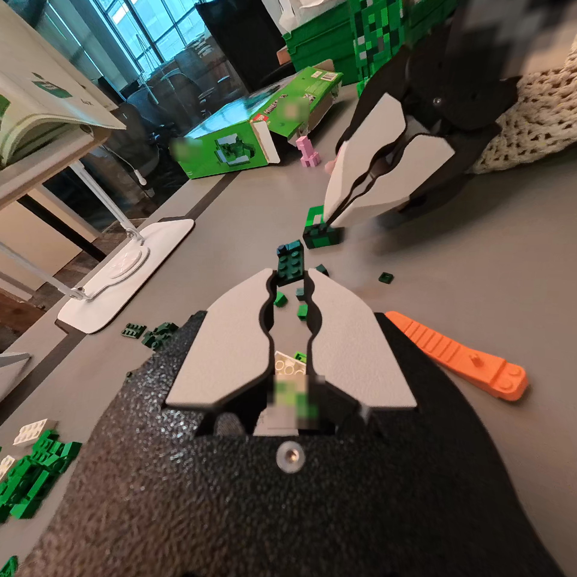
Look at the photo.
1. What's the depth of the white brick at (32, 432) in this frame?
A. 221mm
B. 733mm
C. 402mm
D. 121mm
A
2. please estimate depth for the dark green plate at (290, 260)
A. 82mm
B. 145mm
B
3. Compared with the small green block build at (321, 237), is the point at (414, 473) closer to the camera?
A. No
B. Yes
B
4. Kindly provide the distance between the orange brick separator at (453, 355) and the grey table at (468, 250).
A. 87mm
B. 312mm
C. 165mm
D. 46mm
A
